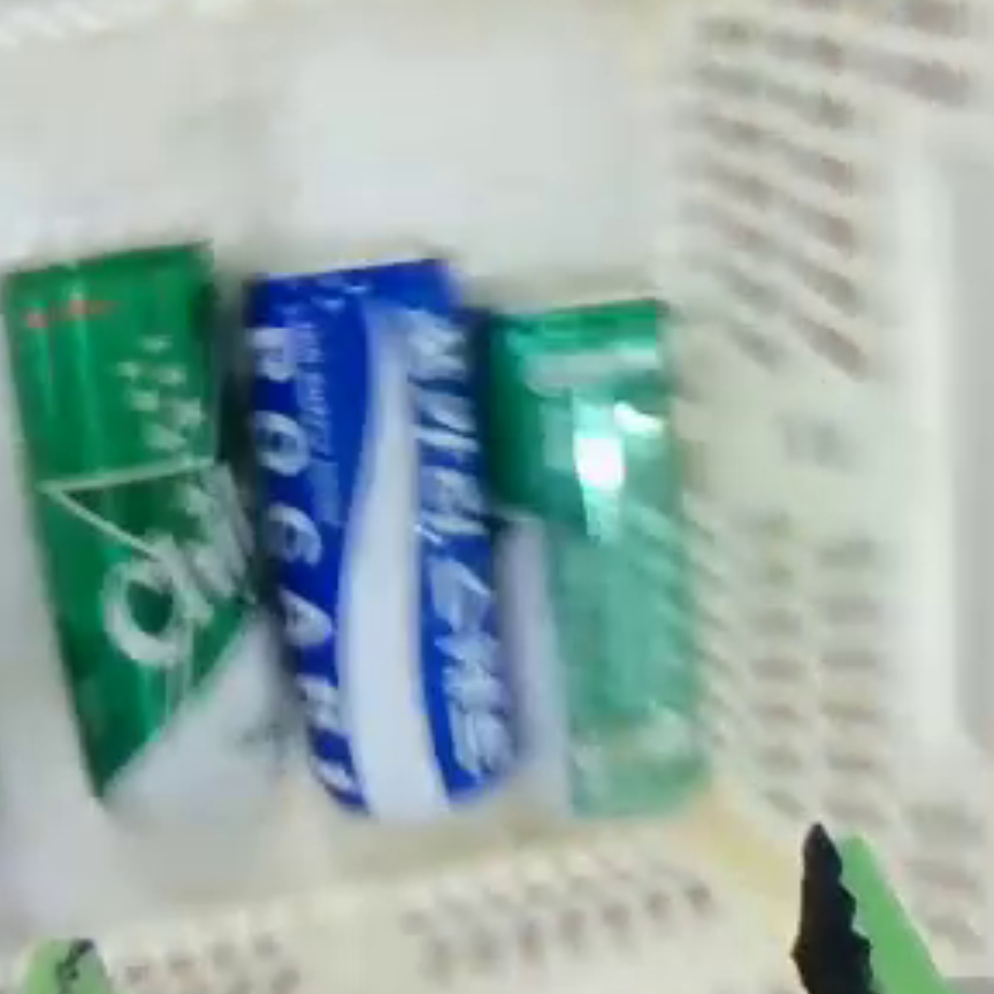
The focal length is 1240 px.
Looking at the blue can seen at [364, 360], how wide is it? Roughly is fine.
52 mm
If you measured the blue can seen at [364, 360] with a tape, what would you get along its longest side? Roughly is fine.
131 mm
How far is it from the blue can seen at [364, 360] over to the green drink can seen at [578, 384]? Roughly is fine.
56 mm
